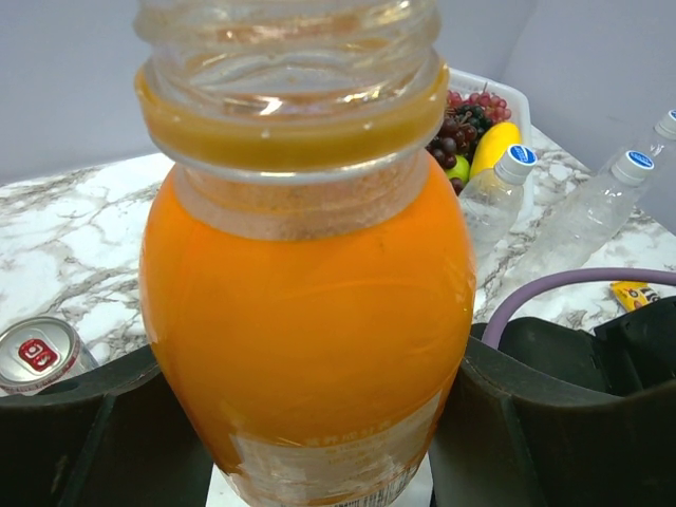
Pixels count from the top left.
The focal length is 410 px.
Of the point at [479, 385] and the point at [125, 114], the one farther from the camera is the point at [125, 114].
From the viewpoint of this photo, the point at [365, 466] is 7.6 cm away.
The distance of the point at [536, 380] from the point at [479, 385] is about 1.1 cm.
